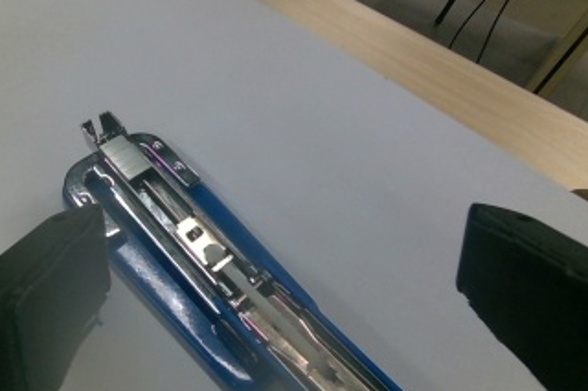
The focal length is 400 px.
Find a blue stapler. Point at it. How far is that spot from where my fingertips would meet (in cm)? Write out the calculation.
Where the fingertips would meet: at (278, 224), depth ≈ 11.2 cm
Blue stapler: at (232, 305), depth ≈ 14.0 cm
Ahead = object depth - fingertip depth = 14.0 - 11.2 = 2.8 cm
Right of the fingertips ≈ -1.4 cm
Down from the fingertips ≈ 3.1 cm
Straight-line distance = √(ahead² + right² + down²) = √(2.8² + (-1.4)² + 3.1²) = 4.4 cm
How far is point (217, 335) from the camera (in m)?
0.153
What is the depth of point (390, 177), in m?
0.217
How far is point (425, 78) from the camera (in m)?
0.302
